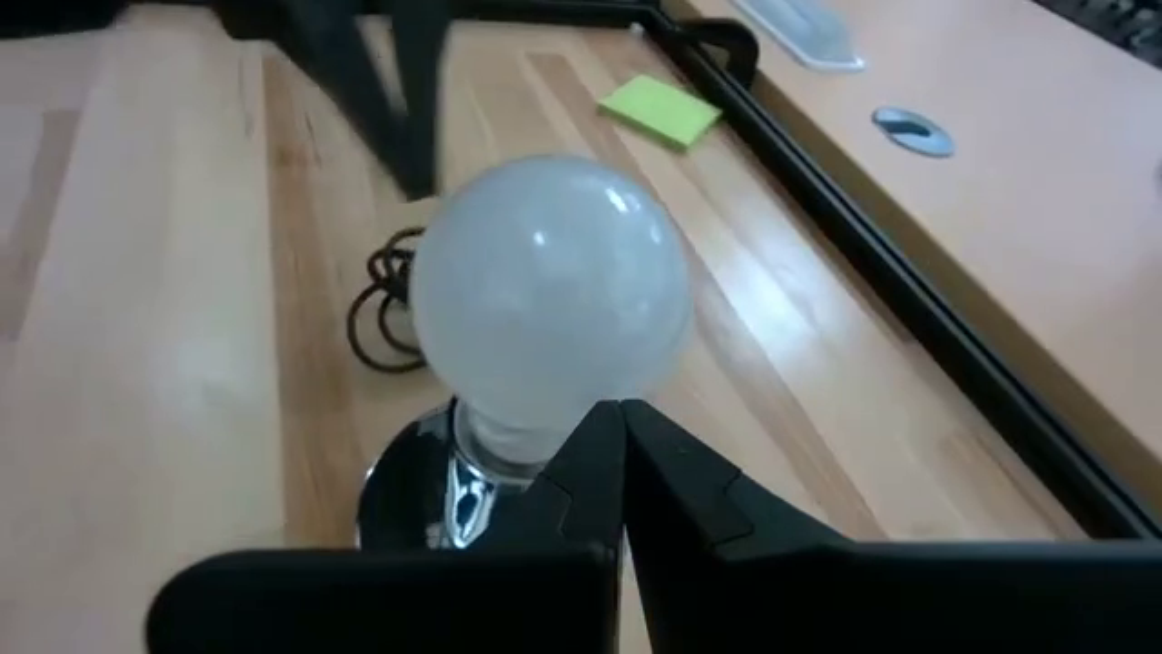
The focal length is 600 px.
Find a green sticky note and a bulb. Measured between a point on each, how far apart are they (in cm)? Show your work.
Green sticky note: pixel (647, 102), depth: about 45.3 cm
Bulb: pixel (551, 287), depth: about 12.6 cm
Offset in the image plane: about 17.2 cm
Depth offset = 45.3 - 12.6 = 32.7 cm
Distance = sqrt(offset in the image plane^2 + depth offset^2) = sqrt(17.2^2 + 32.7^2) = 36.9 cm
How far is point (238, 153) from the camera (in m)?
0.329
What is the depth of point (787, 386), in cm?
29.9
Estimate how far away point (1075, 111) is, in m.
0.642
